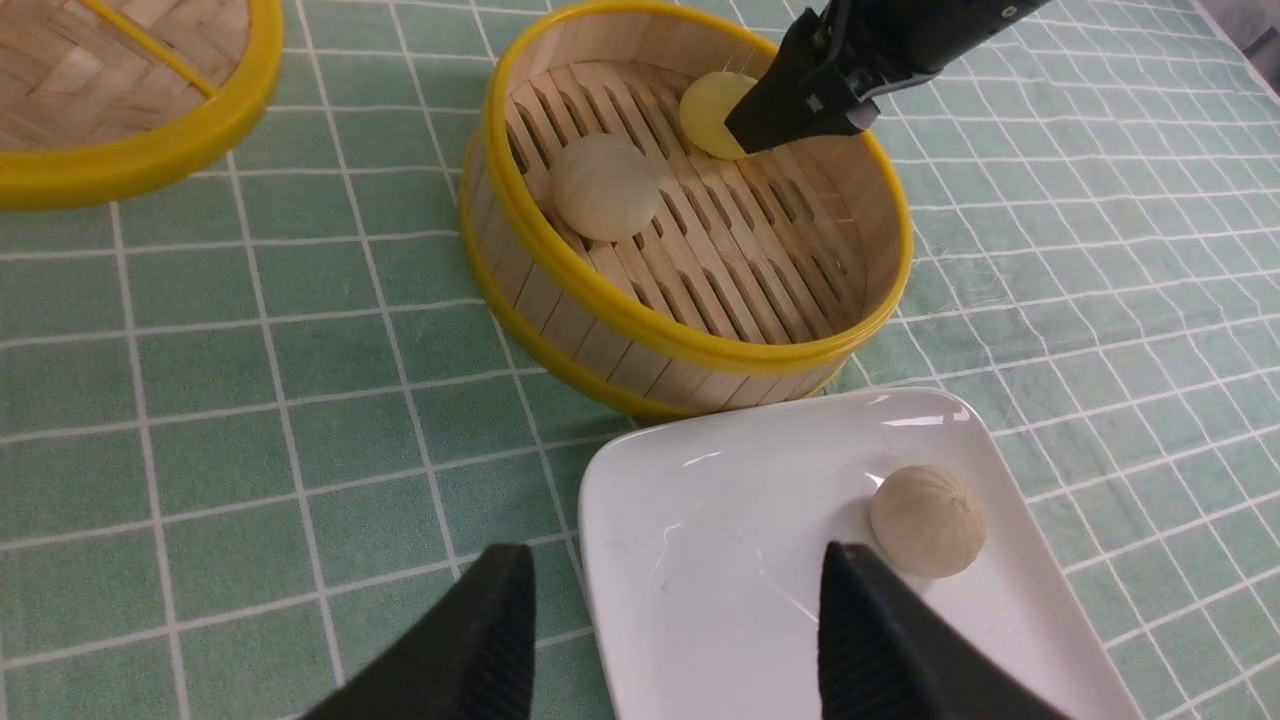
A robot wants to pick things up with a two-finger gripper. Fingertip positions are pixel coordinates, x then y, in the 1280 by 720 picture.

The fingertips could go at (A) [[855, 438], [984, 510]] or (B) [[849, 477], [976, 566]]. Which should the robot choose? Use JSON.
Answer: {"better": "B", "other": "slips"}

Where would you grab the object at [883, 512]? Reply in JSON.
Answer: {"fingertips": [[842, 490], [977, 566]]}

